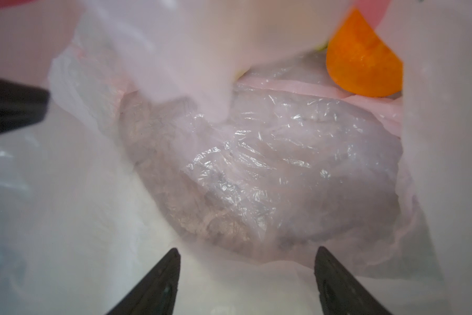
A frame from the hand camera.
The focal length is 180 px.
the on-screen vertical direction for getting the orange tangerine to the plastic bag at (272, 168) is down
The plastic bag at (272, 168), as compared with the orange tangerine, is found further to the left in the image.
